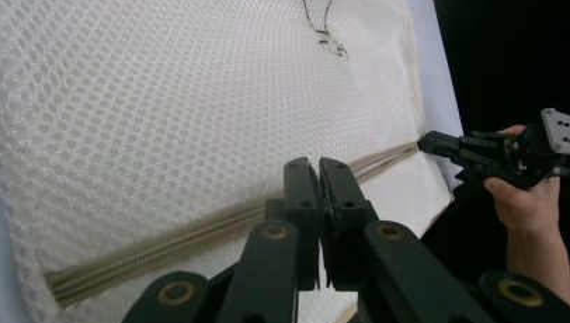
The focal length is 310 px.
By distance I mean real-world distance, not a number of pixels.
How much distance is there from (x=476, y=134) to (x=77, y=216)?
15.57 inches

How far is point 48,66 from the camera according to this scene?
0.350 feet

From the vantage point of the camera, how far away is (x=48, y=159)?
10.3cm

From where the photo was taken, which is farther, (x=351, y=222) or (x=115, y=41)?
(x=115, y=41)

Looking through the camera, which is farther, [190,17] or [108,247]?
[190,17]

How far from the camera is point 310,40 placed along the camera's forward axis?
0.229m

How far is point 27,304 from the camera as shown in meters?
0.077

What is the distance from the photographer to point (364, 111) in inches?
10.84

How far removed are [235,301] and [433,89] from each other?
19.31 inches

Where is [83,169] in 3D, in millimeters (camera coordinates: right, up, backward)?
(-73, -3, -110)

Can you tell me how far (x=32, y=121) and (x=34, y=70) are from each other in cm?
1.8

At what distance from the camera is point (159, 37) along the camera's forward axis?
139mm

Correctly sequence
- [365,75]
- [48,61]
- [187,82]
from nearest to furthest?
[48,61]
[187,82]
[365,75]

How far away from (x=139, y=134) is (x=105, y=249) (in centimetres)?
5.3

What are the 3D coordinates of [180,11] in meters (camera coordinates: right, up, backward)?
(-0.051, 0.073, -0.149)

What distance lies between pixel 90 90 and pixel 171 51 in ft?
0.140

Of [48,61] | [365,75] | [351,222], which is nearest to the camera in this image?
[351,222]

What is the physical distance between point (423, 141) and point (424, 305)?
34.4 cm

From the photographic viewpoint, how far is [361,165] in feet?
0.847

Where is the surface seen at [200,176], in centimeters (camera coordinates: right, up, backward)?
(-4.0, -0.7, -14.5)

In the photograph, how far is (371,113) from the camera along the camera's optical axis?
0.935ft

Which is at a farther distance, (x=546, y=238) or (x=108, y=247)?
(x=546, y=238)

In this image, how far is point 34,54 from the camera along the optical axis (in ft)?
0.343
